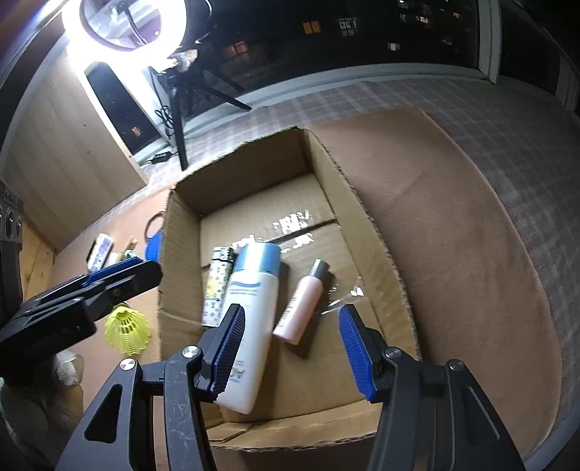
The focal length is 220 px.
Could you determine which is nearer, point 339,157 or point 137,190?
point 339,157

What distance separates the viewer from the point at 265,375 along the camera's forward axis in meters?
0.167

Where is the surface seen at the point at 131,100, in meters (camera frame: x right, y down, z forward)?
(-0.356, -0.337, 0.311)

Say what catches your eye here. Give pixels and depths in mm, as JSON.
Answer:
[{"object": "yellow shuttlecock", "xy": [127, 330], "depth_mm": 206}, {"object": "grey cap", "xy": [319, 269], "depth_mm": 181}]

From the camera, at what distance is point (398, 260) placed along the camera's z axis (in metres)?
0.183

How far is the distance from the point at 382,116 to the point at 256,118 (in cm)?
23.4

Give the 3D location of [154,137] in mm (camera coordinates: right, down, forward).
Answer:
(-350, -293, 438)

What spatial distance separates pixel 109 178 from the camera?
13.81 inches

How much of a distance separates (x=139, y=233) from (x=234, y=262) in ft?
0.737

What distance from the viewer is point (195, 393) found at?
5.9 centimetres

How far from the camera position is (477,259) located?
158 millimetres

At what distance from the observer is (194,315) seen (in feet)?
0.630

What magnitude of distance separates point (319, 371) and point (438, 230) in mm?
169

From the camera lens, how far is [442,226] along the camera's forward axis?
7.20 inches

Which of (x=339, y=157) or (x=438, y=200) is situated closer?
(x=438, y=200)

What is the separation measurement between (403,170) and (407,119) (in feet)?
0.408

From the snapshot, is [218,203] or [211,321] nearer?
[211,321]

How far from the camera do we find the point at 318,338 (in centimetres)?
16.9
